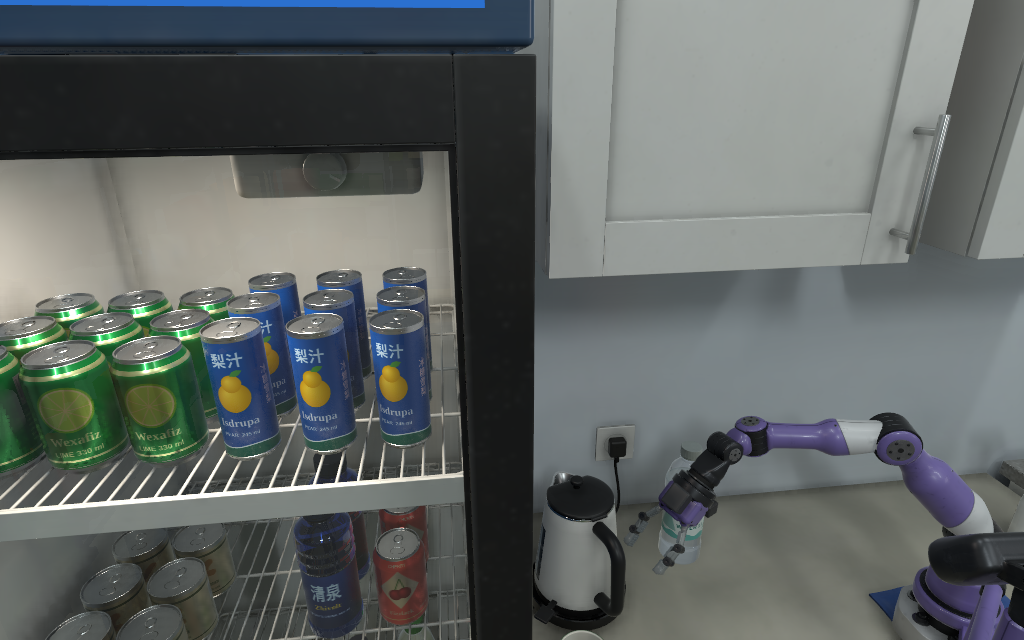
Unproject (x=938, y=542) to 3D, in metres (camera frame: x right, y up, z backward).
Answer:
(0.444, -0.232, -0.604)

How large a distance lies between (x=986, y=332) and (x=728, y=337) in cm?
59.2

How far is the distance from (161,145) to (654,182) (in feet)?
1.772

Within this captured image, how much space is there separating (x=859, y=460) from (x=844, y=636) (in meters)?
0.479

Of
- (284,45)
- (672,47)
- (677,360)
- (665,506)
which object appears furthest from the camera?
(677,360)

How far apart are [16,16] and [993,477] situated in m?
1.903

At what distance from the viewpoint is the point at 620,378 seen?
1189 mm

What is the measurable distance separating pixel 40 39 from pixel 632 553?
3.851 feet

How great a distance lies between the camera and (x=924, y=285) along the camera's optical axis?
1.194 metres

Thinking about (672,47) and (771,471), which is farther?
(771,471)

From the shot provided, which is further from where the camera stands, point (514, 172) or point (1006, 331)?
point (1006, 331)

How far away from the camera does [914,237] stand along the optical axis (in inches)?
28.72

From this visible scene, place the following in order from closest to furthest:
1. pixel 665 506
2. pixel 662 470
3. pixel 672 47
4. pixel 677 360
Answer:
pixel 672 47
pixel 665 506
pixel 677 360
pixel 662 470

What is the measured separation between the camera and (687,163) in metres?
0.711

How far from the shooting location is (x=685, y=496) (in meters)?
0.879

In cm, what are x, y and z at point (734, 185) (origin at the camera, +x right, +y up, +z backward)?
(28.0, 16.9, -72.9)

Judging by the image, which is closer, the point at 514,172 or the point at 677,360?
the point at 514,172

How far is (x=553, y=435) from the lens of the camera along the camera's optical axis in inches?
48.04

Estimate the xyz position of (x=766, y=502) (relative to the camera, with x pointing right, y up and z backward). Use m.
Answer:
(0.577, -0.414, -1.313)

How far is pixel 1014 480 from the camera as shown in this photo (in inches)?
52.95

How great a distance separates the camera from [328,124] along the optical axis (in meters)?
0.344

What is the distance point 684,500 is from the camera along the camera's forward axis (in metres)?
0.877

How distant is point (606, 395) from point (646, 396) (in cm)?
8.7
